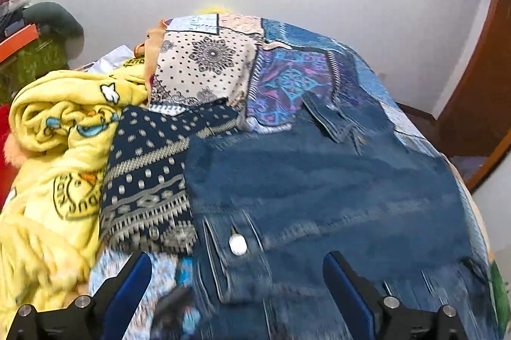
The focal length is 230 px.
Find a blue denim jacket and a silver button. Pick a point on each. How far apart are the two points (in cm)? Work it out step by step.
Blue denim jacket: pixel (311, 188), depth ≈ 26.8 cm
Silver button: pixel (237, 243), depth ≈ 22.6 cm
Offset across the image ≈ 10.5 cm
Depth offset = 26.8 - 22.6 = 4.2 cm
Distance = √(offset across the image² + depth offset²) = √(10.5² + 4.2²) = 11.3 cm
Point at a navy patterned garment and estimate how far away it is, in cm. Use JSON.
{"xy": [150, 175], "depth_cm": 28.4}
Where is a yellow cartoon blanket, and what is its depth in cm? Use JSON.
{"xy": [59, 175], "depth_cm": 25.8}
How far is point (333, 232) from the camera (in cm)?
23.8
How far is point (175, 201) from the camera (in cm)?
28.0
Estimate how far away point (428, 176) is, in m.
0.315
